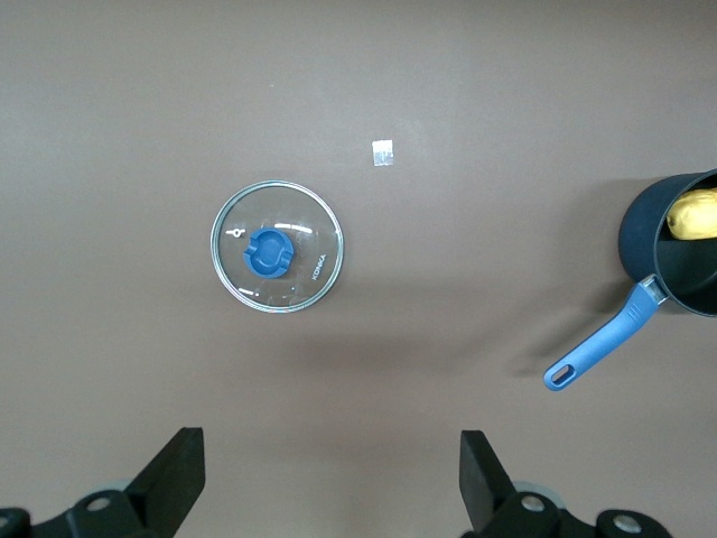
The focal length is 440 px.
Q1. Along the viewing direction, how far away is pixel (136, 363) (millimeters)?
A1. 594 mm.

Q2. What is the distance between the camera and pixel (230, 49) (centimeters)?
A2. 52.4 cm.

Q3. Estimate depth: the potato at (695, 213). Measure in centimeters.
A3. 49.3 cm.

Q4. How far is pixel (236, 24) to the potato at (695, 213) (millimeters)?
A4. 581 mm.

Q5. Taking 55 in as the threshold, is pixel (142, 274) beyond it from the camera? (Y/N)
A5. N.

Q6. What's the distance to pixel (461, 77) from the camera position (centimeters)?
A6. 52.7 cm.

